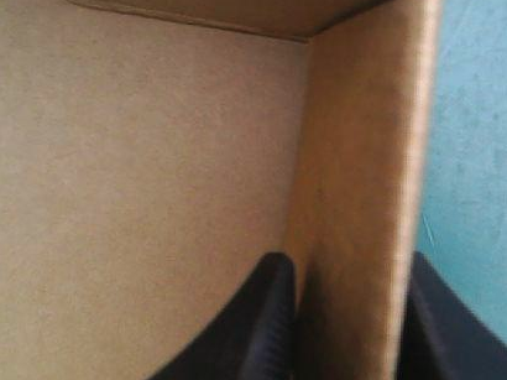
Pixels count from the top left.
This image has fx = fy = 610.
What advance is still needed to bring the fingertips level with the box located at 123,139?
59 mm or so.

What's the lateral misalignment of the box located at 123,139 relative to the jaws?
Close to 61 mm left.

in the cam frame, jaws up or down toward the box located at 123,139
Shift up, then it points at the box located at 123,139.

